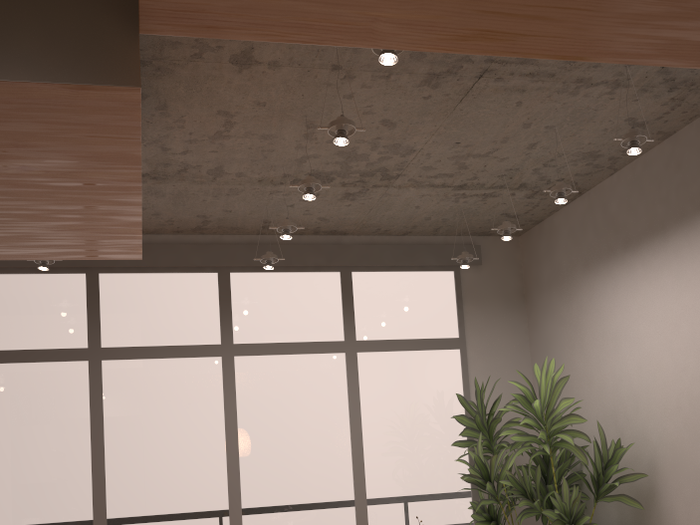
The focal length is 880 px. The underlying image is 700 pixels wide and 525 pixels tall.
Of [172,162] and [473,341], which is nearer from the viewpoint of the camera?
[172,162]

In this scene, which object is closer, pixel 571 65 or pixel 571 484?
pixel 571 65

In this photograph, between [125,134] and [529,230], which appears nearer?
[125,134]

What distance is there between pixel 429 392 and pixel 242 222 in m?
2.10

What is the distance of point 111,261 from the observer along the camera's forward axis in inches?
276

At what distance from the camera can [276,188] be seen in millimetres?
6260

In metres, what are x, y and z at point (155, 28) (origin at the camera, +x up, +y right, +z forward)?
(0.71, -0.59, 2.82)

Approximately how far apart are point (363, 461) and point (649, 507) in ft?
7.65

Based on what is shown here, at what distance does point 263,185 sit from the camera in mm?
6180

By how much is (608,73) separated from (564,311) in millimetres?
2731

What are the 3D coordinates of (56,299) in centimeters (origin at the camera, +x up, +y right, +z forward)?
(-29, -227, 688)

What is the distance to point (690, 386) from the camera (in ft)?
17.7

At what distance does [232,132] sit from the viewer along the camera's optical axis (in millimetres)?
5245

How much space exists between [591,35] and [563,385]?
337 centimetres

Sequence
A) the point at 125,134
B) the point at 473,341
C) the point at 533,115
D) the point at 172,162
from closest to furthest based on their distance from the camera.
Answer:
the point at 125,134 → the point at 533,115 → the point at 172,162 → the point at 473,341

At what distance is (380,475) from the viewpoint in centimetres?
711

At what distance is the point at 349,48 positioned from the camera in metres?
4.33

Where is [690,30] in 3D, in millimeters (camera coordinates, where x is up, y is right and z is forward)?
(771, 1142, 3021)

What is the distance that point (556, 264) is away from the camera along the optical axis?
7.23 m

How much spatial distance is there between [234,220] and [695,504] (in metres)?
3.92

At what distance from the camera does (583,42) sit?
306cm

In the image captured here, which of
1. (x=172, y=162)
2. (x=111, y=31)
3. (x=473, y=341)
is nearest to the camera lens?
(x=111, y=31)

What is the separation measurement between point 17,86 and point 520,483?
4.34 metres
